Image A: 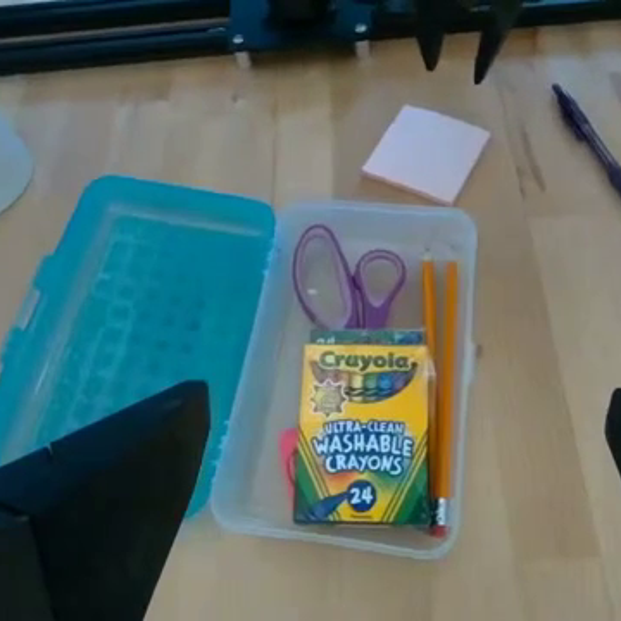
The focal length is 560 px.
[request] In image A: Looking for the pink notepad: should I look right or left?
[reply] Right.
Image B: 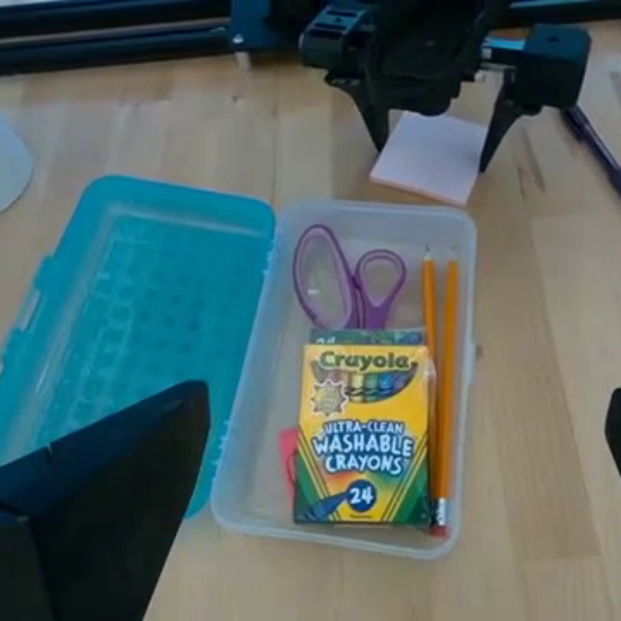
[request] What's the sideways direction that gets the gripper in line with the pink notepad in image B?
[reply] Right.
